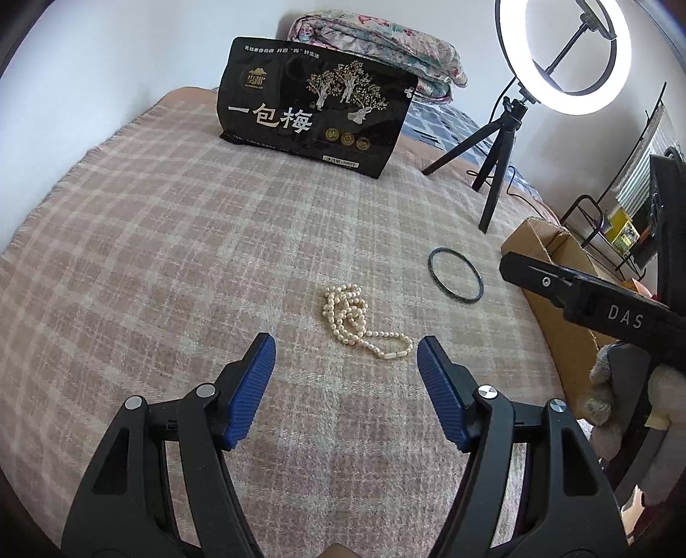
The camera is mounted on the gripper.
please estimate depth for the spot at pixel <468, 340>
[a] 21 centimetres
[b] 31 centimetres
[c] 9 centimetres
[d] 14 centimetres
a
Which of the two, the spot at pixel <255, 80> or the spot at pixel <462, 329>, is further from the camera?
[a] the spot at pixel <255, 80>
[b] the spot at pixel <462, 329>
a
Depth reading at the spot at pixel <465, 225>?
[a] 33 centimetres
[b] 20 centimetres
a
